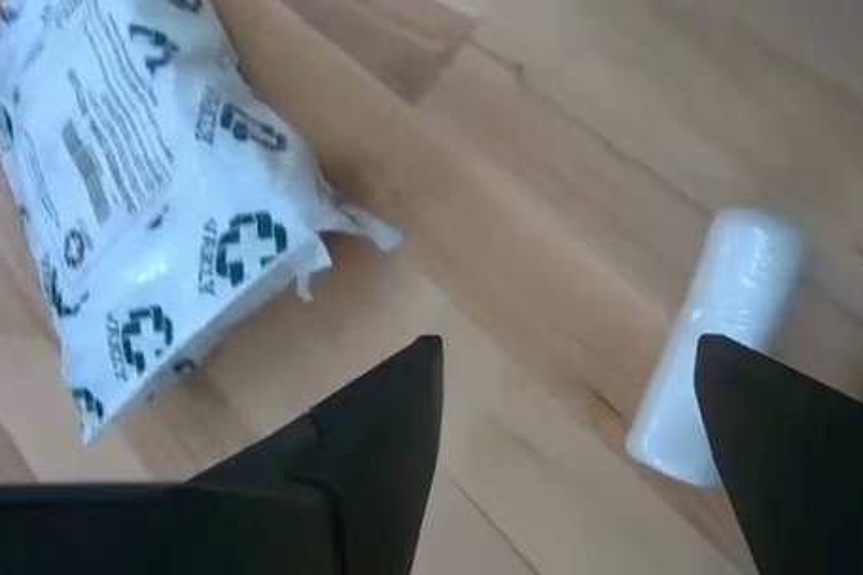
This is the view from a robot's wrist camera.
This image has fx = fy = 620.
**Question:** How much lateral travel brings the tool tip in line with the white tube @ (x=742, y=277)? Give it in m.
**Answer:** With respect to the gripper tips, the lateral displacement of the white tube @ (x=742, y=277) is 0.05 m right.

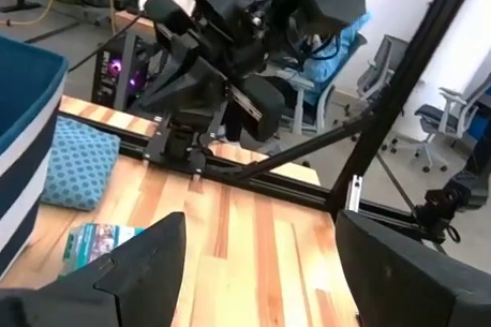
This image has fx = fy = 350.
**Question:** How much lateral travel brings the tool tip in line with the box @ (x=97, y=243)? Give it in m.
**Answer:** With respect to the gripper tips, the lateral displacement of the box @ (x=97, y=243) is 0.18 m left.

